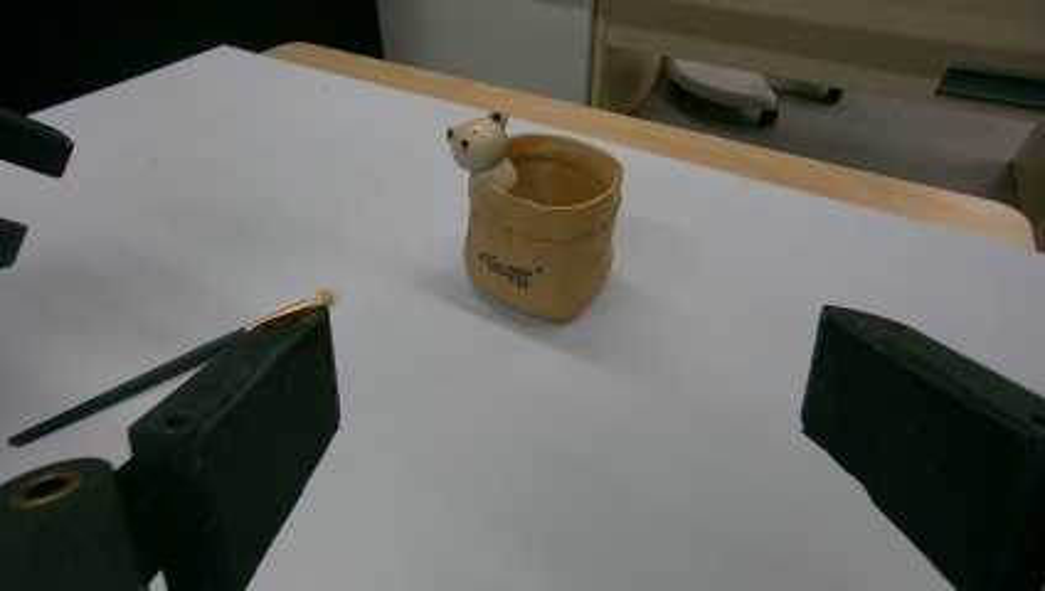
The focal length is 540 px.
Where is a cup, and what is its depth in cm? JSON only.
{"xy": [543, 232], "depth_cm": 25.4}
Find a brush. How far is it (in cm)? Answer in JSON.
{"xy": [158, 370], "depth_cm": 27.2}
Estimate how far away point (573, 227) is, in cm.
25.2
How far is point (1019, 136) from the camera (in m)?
1.714
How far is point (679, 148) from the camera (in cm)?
47.5
